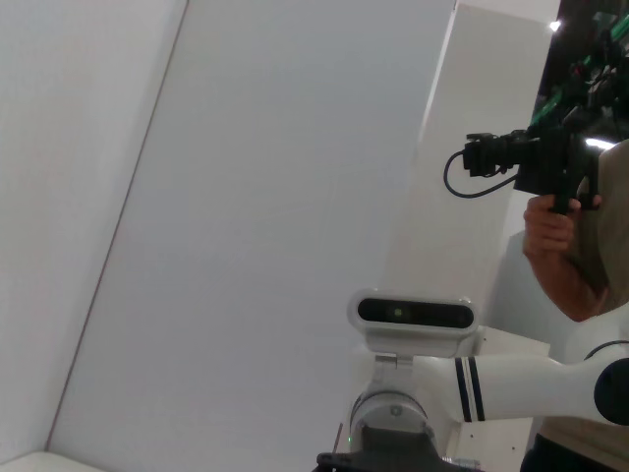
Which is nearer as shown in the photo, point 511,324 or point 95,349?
point 95,349

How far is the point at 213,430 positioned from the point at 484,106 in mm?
1370

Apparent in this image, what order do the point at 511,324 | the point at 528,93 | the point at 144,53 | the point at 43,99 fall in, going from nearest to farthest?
the point at 43,99, the point at 144,53, the point at 528,93, the point at 511,324

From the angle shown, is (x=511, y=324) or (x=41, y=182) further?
(x=511, y=324)

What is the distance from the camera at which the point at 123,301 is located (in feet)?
2.75

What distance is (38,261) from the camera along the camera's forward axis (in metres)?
0.70

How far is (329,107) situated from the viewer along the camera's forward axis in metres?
0.84

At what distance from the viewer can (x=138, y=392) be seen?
2.709 ft

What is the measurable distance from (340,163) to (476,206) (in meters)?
1.05

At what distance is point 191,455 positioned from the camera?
813 millimetres

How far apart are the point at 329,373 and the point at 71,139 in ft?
1.43

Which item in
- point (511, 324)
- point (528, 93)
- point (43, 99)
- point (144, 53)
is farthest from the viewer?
point (511, 324)

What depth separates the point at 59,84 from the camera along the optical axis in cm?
64.6

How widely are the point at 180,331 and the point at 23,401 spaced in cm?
20.7

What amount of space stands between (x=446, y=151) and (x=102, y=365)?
4.198ft

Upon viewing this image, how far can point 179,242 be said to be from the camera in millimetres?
842

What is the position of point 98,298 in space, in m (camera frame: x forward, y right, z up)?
(0.842, -0.292, -0.084)

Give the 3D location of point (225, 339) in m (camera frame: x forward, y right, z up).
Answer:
(0.822, -0.113, -0.139)

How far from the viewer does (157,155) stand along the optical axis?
85.8 centimetres

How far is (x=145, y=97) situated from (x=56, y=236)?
243 mm

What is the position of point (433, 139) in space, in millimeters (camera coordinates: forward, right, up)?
(1818, 382, 302)

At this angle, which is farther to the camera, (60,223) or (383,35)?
(383,35)

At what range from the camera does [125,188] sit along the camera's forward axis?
33.48 inches
